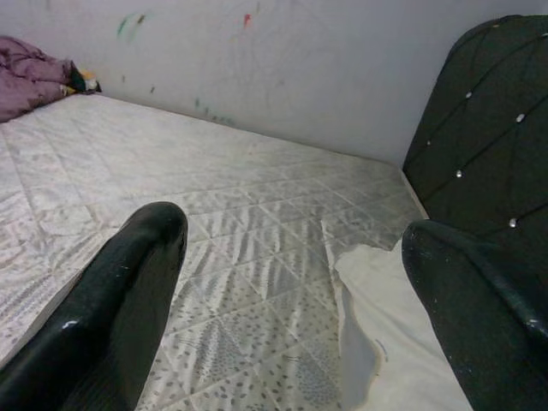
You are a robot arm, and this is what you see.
Judging from the image, how far is the surface at x=411, y=348 from the surface at x=277, y=384 (m)? Leave out the unit.
0.192

Need depth of the surface at x=411, y=348 from the camera. [m] Leave out the unit.
0.405

Could you figure out which of the surface at x=254, y=203 and the surface at x=454, y=38 is farther away?
surface at x=454, y=38

